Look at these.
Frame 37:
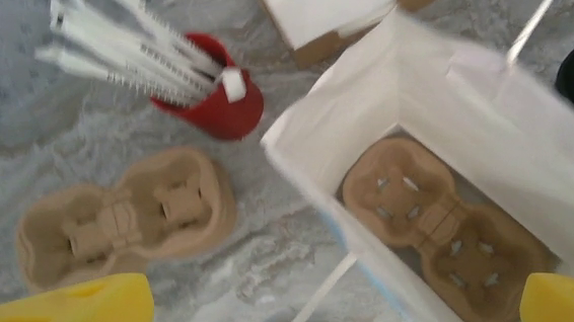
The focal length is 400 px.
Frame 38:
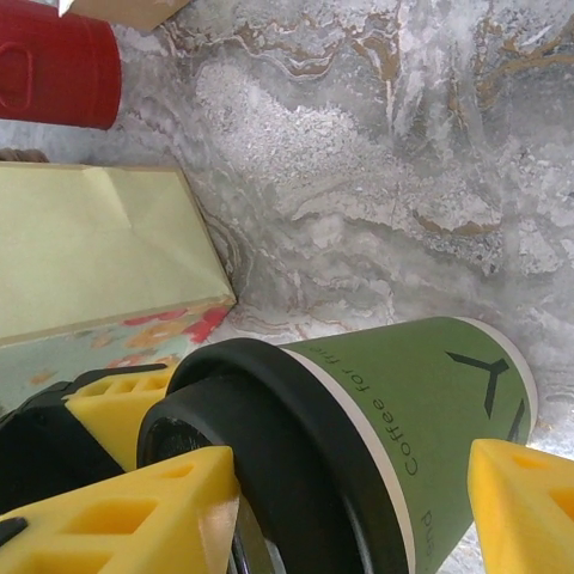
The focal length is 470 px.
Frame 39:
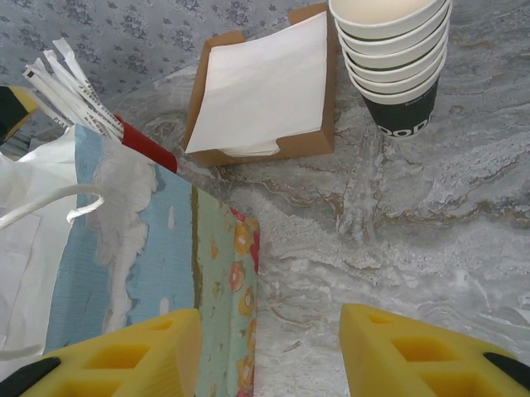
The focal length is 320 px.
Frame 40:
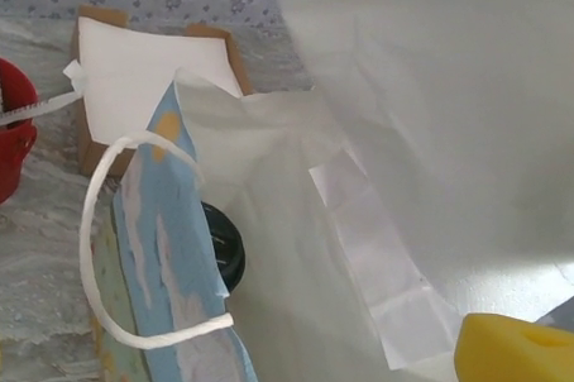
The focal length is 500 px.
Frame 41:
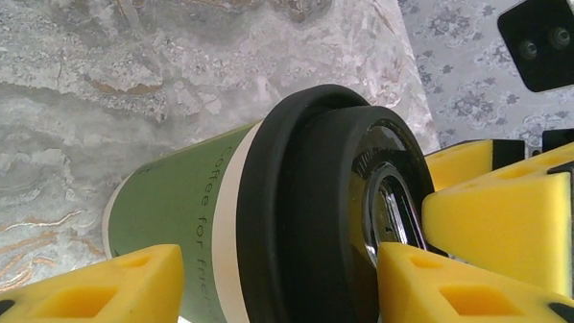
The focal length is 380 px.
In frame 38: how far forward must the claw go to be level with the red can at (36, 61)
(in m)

The red can at (36, 61) is 0.301 metres ahead.

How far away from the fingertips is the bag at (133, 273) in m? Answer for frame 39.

It's 0.165 metres.

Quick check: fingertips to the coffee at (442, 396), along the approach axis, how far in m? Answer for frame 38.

0.033 metres ahead.

